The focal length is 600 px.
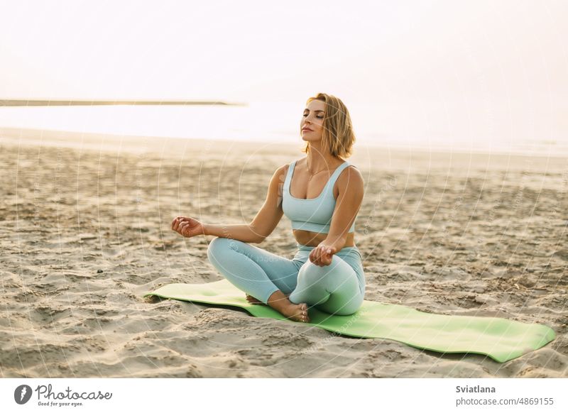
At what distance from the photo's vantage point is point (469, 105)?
1712 cm

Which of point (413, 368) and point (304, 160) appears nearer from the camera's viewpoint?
point (413, 368)

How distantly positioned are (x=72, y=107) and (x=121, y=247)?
14.1 m

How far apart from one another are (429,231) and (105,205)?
404 cm

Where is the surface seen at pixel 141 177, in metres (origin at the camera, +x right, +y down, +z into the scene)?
(-2.54, -0.53, 10.67)

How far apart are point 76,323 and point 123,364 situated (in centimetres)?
59

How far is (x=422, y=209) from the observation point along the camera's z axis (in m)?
8.19

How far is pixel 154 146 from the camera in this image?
57.3 ft

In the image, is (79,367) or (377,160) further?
(377,160)

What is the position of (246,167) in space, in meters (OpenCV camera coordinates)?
(-0.81, -0.84, 12.75)

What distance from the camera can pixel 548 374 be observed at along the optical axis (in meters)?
2.95

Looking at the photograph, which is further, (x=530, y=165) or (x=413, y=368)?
(x=530, y=165)

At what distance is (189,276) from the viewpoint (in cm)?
458

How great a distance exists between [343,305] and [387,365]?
0.59 m

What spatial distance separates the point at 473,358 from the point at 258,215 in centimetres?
152

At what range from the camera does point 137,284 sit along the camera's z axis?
4254 millimetres

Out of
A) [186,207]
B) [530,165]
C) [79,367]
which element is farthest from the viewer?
[530,165]

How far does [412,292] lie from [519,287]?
2.73 ft

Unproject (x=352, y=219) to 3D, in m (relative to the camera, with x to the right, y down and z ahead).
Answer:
(0.39, 0.07, 3.39)

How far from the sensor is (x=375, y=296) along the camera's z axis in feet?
13.9

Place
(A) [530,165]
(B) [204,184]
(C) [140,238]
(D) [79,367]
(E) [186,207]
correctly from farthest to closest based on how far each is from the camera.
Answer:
(A) [530,165] → (B) [204,184] → (E) [186,207] → (C) [140,238] → (D) [79,367]

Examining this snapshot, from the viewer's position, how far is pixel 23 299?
3.63 meters

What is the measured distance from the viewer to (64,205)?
7246mm
